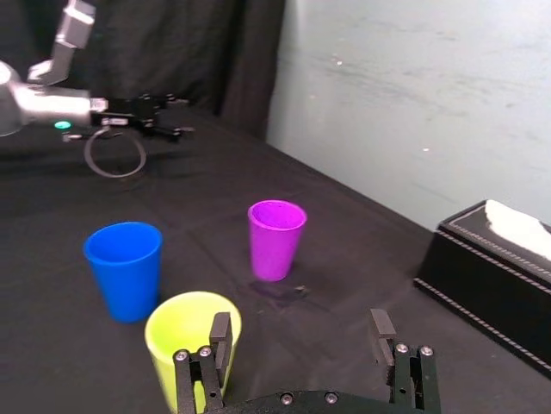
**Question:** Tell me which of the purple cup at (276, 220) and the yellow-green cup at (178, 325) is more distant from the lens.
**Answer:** The purple cup

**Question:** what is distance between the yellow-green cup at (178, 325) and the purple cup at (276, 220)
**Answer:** 19.0 centimeters

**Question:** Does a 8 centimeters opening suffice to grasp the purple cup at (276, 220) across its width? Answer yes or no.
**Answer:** Yes

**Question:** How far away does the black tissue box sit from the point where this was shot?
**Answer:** 35.2 centimeters

